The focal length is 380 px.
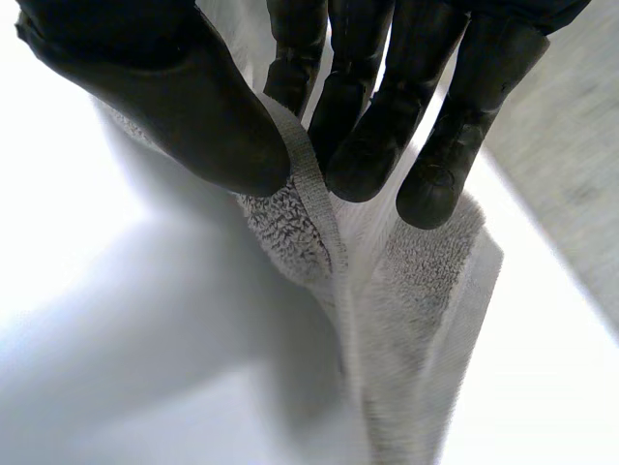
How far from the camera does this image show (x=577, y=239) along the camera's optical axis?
0.531 metres

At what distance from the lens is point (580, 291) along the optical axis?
0.514m

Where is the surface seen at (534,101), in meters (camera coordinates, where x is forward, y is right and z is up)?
(0.545, 0.329, 0.185)

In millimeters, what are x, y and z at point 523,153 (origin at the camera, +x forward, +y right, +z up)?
(564, 325, 113)

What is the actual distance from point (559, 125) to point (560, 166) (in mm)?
56

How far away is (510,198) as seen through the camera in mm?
556

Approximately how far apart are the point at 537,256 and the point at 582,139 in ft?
0.570

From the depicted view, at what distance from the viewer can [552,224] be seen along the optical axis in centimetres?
55.0

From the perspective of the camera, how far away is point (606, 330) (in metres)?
0.493

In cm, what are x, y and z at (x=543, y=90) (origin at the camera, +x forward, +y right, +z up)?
(53.5, 33.6, 19.7)

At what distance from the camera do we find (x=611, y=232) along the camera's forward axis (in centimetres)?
50.3

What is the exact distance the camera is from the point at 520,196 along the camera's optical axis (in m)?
0.574

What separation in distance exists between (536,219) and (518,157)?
9.6cm

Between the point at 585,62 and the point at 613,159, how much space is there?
0.133 metres

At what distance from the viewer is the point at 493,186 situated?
546mm

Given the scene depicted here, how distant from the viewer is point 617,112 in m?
0.482

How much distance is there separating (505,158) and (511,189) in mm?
50
